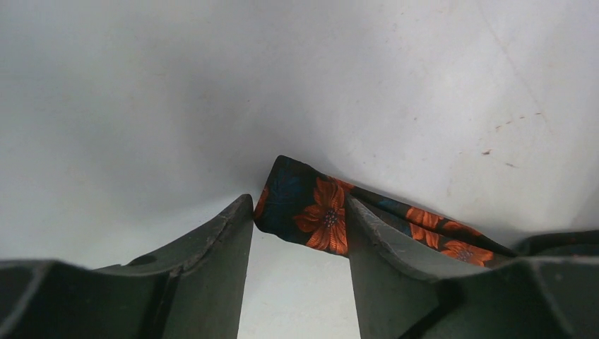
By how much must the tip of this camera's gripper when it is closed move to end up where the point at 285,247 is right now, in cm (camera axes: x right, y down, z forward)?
(-0.7, 2.7, 2.4)

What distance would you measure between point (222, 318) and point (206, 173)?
0.07 meters

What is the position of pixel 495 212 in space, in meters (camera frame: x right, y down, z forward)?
(0.154, 0.034, 0.239)

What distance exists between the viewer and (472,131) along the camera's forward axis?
0.705 feet

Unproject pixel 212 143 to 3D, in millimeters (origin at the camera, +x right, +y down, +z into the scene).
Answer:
(-44, -13, 149)

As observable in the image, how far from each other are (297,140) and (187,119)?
57mm

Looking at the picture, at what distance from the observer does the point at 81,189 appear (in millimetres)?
131

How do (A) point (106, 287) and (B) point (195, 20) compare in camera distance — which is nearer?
(A) point (106, 287)

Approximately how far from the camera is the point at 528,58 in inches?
8.84

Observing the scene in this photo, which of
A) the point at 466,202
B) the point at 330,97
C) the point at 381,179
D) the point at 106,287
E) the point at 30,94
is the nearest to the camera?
the point at 106,287

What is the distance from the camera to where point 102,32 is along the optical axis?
125 millimetres

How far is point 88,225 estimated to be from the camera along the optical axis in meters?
0.13

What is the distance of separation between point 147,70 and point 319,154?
0.09 m

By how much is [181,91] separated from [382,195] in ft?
0.43

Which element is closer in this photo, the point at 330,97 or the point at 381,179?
the point at 330,97

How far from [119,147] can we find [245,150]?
0.186ft

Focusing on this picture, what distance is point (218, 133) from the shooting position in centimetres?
14.9

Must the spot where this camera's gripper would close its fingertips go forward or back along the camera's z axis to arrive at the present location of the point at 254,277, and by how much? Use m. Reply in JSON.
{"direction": "forward", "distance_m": 0.020}

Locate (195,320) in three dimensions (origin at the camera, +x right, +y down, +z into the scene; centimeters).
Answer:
(-2.6, 3.7, 7.4)

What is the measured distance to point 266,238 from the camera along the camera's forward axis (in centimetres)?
16.8

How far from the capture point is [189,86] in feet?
0.46

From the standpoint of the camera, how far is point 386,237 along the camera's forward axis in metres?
0.09

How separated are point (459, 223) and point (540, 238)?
0.11 meters

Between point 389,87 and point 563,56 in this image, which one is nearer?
point 389,87

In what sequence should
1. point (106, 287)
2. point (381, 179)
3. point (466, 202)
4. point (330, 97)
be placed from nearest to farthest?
point (106, 287), point (330, 97), point (381, 179), point (466, 202)

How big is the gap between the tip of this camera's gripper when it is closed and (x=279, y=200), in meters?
0.01

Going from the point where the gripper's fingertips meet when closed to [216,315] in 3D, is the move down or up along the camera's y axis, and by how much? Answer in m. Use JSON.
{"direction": "down", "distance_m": 0.026}
